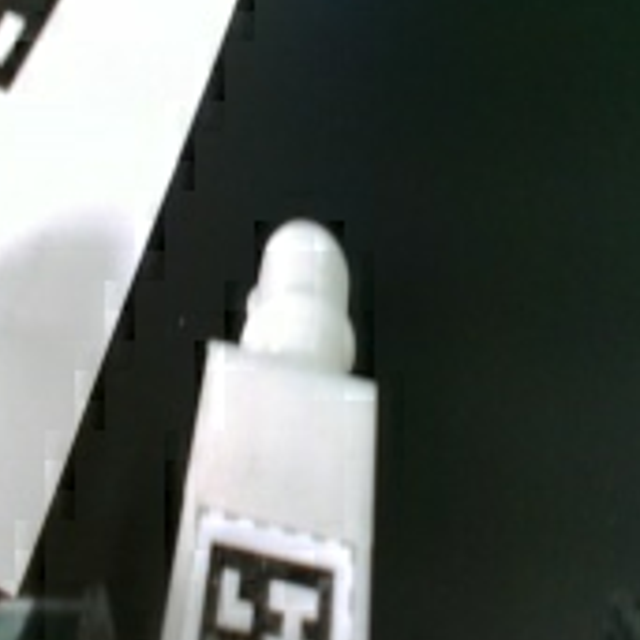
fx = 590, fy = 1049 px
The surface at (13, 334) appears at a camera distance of 13.7 cm.
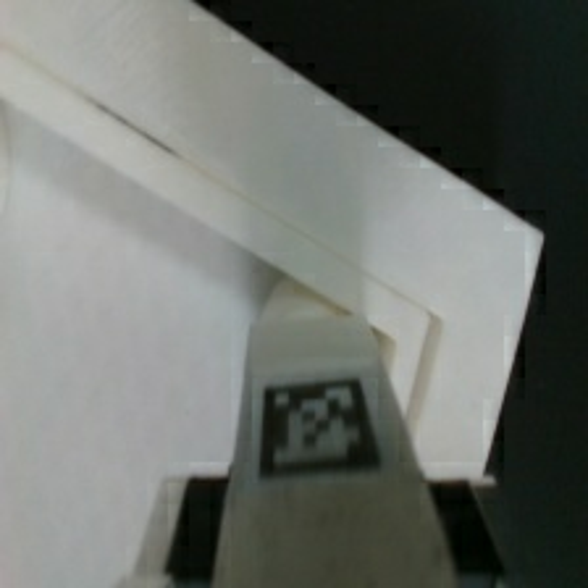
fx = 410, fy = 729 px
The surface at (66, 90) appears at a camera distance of 9.9 cm.
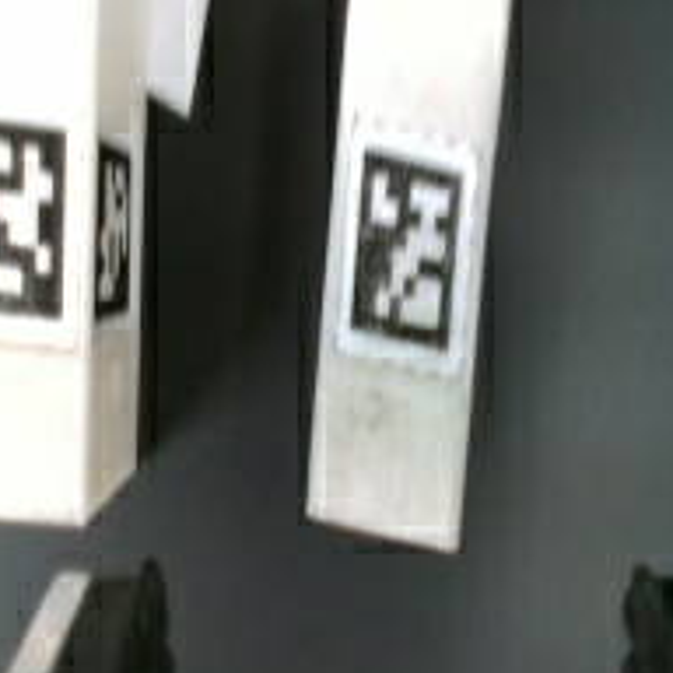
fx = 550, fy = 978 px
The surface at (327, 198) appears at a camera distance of 13.4 cm.
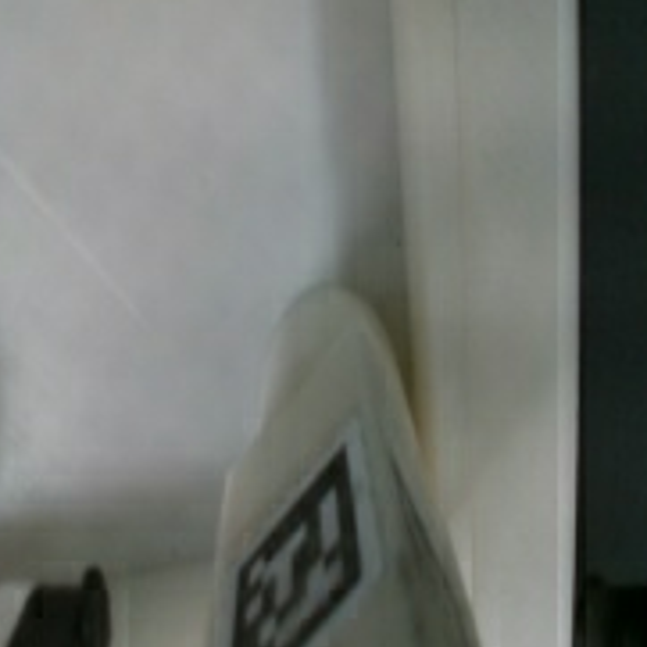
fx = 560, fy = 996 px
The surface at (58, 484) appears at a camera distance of 13.5 cm.
